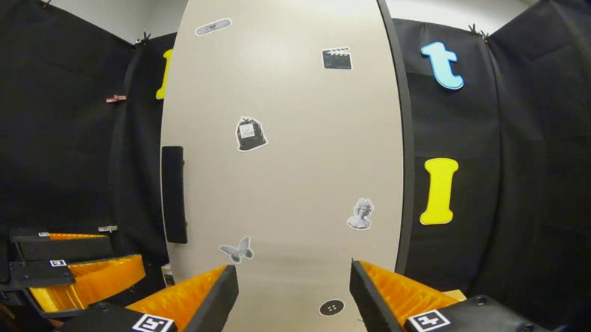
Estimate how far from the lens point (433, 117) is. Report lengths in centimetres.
79.6cm
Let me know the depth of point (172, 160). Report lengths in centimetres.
29.6cm
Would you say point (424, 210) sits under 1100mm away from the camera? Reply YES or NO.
YES
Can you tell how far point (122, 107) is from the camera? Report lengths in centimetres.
95.6cm
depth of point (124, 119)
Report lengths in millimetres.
949mm
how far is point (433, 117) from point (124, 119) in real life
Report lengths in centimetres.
138.5cm
